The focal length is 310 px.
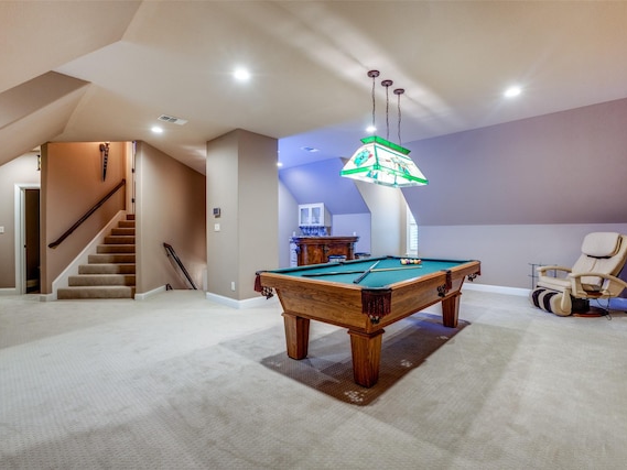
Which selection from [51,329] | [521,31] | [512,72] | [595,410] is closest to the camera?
[595,410]

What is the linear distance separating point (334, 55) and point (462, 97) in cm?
176

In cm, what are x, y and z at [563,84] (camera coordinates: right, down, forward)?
(265, -160, 318)

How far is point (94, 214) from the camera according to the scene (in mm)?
6457

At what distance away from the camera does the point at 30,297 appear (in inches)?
223

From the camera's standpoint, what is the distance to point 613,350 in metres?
2.87

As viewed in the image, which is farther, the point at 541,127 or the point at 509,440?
the point at 541,127

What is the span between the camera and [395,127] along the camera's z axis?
467cm

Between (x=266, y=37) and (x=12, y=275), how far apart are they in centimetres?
675

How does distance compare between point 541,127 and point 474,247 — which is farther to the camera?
point 474,247

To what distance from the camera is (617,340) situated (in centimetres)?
313

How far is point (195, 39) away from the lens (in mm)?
2481

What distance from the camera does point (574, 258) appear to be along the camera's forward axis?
5.00 meters

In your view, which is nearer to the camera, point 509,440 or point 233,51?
point 509,440

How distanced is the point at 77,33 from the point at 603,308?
667 cm

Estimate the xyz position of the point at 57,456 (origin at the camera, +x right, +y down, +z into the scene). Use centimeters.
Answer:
(-132, 115, 166)

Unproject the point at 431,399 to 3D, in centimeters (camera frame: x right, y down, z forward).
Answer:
(82, 114, 212)

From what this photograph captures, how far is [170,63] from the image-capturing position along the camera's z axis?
285 centimetres

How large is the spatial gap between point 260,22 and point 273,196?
10.0 feet

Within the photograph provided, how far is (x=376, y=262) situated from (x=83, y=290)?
202 inches

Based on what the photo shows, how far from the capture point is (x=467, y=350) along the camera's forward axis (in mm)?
2961

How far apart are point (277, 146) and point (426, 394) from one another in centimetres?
431

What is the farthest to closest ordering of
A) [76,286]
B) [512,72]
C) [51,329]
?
[76,286] > [51,329] > [512,72]
